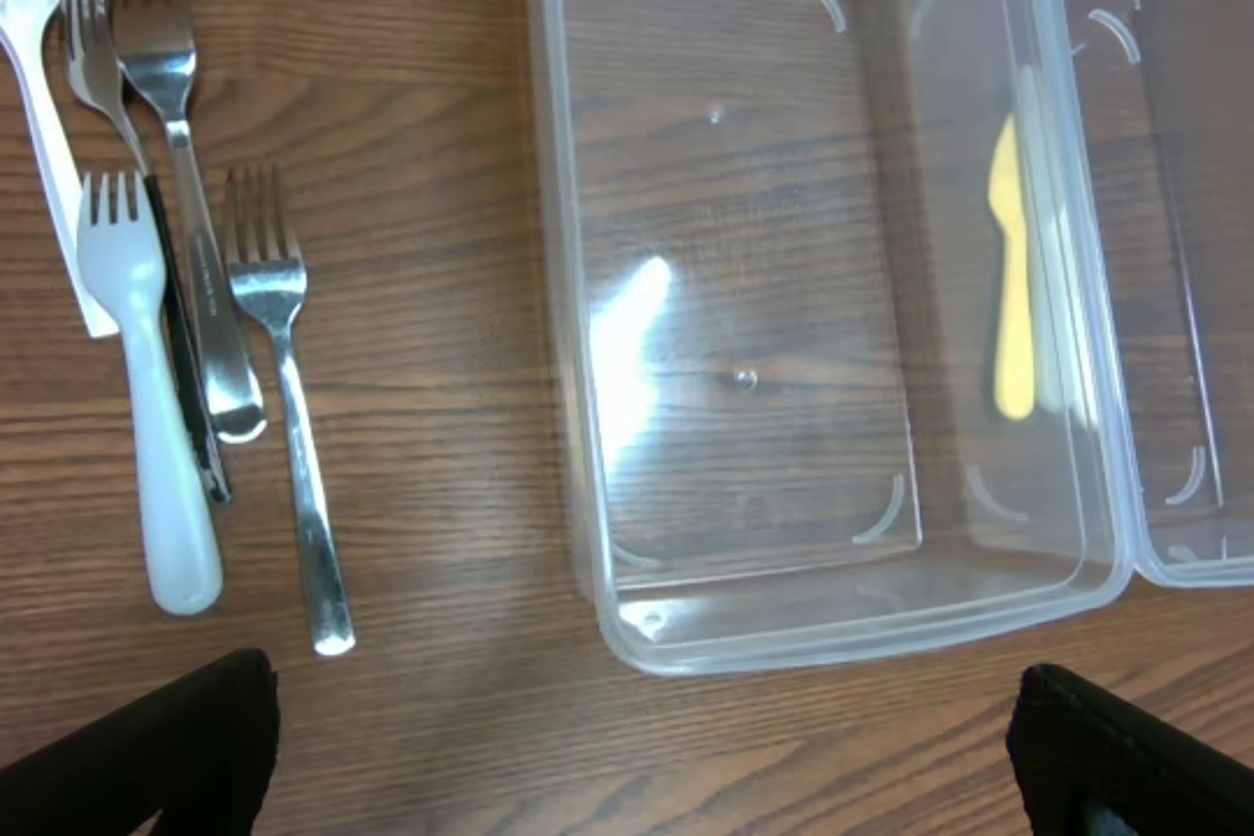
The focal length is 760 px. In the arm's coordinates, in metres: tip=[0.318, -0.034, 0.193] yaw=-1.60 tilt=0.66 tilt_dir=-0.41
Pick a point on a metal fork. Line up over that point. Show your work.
Metal fork: pixel (261, 244)
Going straight down, the gripper lands at: (496, 581)
Offset right in the picture ≈ -0.092 m
Offset up in the picture ≈ 0.122 m
Picture right, in the arm's axes = (cos(yaw), sin(yaw)) = (cos(-1.60), sin(-1.60)) = (-0.029, -1.000)
Picture up, in the arm's axes = (-sin(yaw), cos(yaw)) = (1.000, -0.029)
Move = offset right × picture right + offset up × picture up = -0.092 × (-0.029, -1.000) + 0.122 × (1.000, -0.029) = (0.125, 0.088) m
Target = tip + move = (0.318, -0.034) + (0.125, 0.088) = (0.443, 0.054) m
Distance to move = √(0.125² + 0.088²) = 0.153 m
Lined up already (within 0.02 m)? 0.153 ≥ 0.02, so no
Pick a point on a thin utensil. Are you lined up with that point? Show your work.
Thin utensil: pixel (121, 258)
Going straight down, the gripper lands at: (496, 581)
Offset right in the picture ≈ -0.133 m
Offset up in the picture ≈ 0.110 m
Picture right, in the arm's axes = (cos(yaw), sin(yaw)) = (cos(-1.60), sin(-1.60)) = (-0.029, -1.000)
Picture up, in the arm's axes = (-sin(yaw), cos(yaw)) = (1.000, -0.029)
Move = offset right × picture right + offset up × picture up = -0.133 × (-0.029, -1.000) + 0.110 × (1.000, -0.029) = (0.114, 0.130) m
Target = tip + move = (0.318, -0.034) + (0.114, 0.130) = (0.432, 0.096) m
Distance to move = √(0.114² + 0.130²) = 0.173 m
Lined up (within 0.02 m)? 0.173 ≥ 0.02, so no
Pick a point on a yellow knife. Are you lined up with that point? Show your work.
Yellow knife: pixel (1009, 407)
Going straight down, the gripper lands at: (496, 581)
Offset right in the picture ≈ 0.217 m
Offset up in the picture ≈ 0.074 m
Picture right, in the arm's axes = (cos(yaw), sin(yaw)) = (cos(-1.60), sin(-1.60)) = (-0.029, -1.000)
Picture up, in the arm's axes = (-sin(yaw), cos(yaw)) = (1.000, -0.029)
Move = offset right × picture right + offset up × picture up = 0.217 × (-0.029, -1.000) + 0.074 × (1.000, -0.029) = (0.068, -0.219) m
Target = tip + move = (0.318, -0.034) + (0.068, -0.219) = (0.386, -0.253) m
Distance to move = √(0.068² + (-0.219)²) = 0.229 m
Lined up (within 0.02 m)? 0.229 ≥ 0.02, so no
